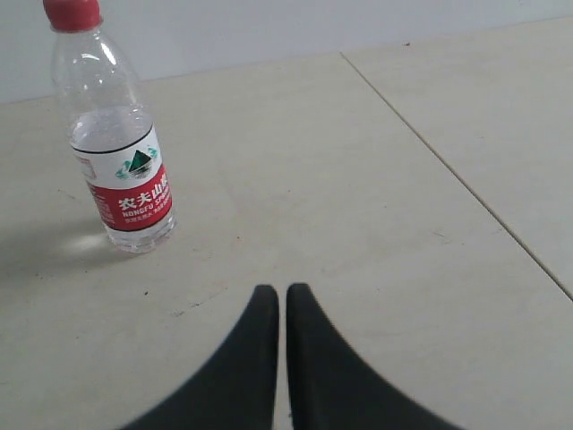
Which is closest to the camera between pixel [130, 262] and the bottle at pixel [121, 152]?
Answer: bottle at pixel [121, 152]
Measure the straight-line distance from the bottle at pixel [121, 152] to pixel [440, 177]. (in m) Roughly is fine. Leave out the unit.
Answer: 0.34
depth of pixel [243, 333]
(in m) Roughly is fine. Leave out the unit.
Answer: 0.09
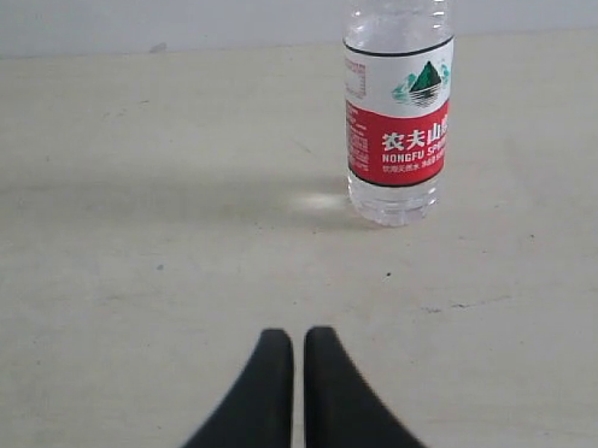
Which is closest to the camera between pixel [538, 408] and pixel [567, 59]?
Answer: pixel [538, 408]
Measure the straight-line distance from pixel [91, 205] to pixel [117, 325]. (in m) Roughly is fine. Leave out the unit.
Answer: 0.13
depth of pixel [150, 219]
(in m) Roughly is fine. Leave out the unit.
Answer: 0.43
